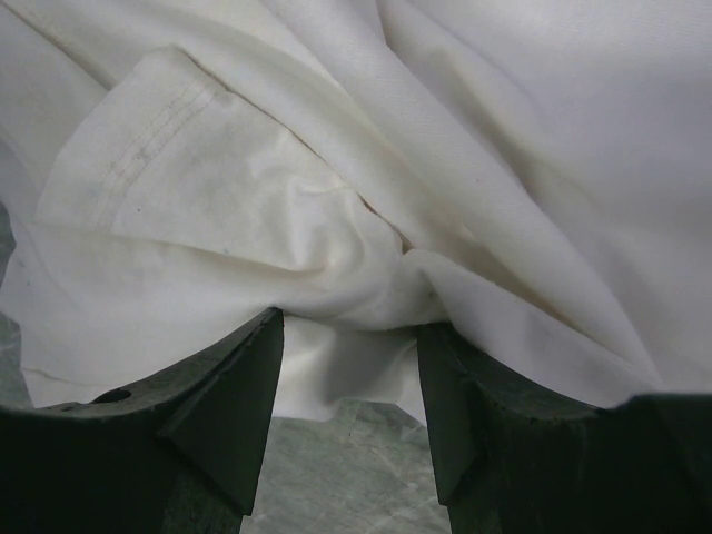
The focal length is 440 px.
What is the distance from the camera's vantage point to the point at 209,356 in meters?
0.100

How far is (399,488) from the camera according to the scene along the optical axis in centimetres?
18.6

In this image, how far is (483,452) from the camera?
66mm

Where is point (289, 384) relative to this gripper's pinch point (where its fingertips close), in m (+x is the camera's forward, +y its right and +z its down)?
(0.006, -0.021, 0.024)

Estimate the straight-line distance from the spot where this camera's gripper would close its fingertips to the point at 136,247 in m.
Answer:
0.082

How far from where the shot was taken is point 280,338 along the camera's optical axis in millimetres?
144

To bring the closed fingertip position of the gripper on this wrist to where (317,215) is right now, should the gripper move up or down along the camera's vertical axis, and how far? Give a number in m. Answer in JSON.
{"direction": "up", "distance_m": 0.034}

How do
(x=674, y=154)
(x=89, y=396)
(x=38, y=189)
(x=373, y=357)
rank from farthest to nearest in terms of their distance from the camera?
(x=89, y=396)
(x=38, y=189)
(x=373, y=357)
(x=674, y=154)

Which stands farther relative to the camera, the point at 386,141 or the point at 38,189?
the point at 38,189

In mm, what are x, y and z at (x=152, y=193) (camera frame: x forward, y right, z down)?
(139, -68, -23)

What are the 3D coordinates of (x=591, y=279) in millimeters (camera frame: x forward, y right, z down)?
(118, 61, 4)

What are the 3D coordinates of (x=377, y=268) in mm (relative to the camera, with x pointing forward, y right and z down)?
(129, 4, 1)

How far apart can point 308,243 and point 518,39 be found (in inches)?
3.17

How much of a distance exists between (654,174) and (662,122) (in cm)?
1.3

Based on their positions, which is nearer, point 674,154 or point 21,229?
point 674,154

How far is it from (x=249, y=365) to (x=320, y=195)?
55 millimetres

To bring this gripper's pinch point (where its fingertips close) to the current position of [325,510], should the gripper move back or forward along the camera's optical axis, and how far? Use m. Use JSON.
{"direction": "forward", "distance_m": 0.060}

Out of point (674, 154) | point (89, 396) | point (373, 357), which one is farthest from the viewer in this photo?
point (89, 396)

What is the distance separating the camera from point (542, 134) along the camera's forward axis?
116 millimetres

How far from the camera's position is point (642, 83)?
106 mm

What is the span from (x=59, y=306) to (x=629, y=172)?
21.8cm

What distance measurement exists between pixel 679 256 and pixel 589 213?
0.087 ft

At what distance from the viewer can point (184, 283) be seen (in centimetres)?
15.3

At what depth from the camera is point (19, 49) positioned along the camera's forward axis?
0.152 metres

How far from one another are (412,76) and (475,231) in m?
0.045

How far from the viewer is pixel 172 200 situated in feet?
0.458

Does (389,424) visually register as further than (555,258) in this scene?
Yes
